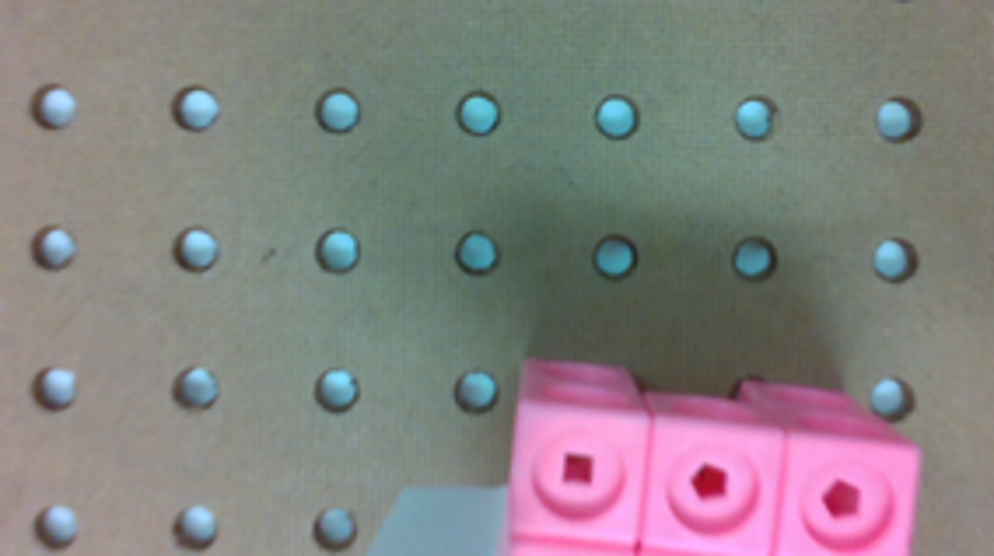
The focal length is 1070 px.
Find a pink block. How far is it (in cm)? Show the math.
Location: (712, 480)
Edges: (700, 550), (717, 401)
Span in the image = √((717 - 700)² + (550 - 401)²) = 150 px
Physical span ≈ 2.2 cm
Distance = focal length × physical span / span in the image = 1070 × 2.2 / 150 = 15.7 cm
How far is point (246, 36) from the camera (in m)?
0.186
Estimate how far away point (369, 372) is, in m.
0.189
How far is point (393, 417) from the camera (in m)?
0.190
